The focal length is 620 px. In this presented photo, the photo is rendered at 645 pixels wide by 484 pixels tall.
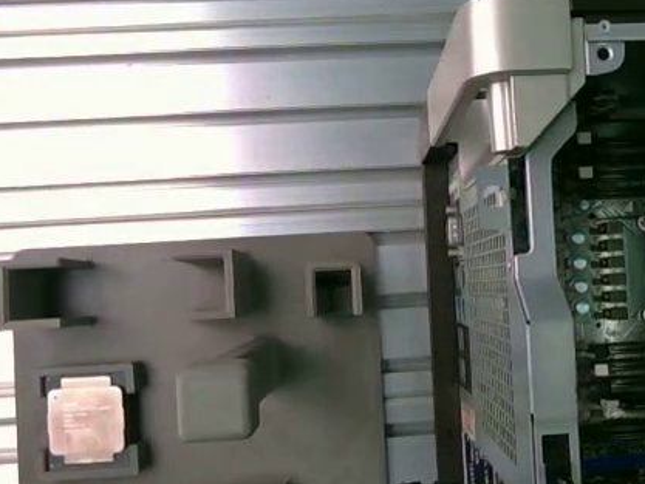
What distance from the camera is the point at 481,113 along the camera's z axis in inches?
9.78

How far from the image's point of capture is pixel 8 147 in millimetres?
400

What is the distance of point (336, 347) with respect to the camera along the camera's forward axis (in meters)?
0.372

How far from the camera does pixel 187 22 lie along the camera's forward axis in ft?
1.307

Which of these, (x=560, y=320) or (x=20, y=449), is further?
(x=20, y=449)

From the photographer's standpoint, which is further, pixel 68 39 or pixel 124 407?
pixel 68 39

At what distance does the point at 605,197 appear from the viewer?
1.165 ft

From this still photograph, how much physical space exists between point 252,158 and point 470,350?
0.179 metres

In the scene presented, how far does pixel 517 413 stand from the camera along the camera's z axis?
22.4 cm

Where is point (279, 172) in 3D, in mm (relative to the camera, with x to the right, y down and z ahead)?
(-26, -43, 388)

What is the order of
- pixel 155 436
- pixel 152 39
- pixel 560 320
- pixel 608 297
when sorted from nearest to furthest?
pixel 560 320 < pixel 608 297 < pixel 155 436 < pixel 152 39

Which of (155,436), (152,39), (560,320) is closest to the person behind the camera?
(560,320)

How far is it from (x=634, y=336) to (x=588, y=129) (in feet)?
0.419

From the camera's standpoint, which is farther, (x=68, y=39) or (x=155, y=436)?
(x=68, y=39)

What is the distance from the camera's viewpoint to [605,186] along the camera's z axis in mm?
355

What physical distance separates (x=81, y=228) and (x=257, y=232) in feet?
0.354

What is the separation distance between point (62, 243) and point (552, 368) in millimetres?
307

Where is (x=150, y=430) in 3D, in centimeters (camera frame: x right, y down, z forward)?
(-10.2, 11.3, 37.4)

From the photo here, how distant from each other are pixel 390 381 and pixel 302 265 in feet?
0.295

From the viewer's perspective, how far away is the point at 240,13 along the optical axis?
1.302 ft

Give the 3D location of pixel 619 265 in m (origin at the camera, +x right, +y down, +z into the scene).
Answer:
(0.177, 0.014, 0.349)

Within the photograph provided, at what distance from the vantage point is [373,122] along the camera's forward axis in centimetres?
38.7

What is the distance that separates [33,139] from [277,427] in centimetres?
23.2
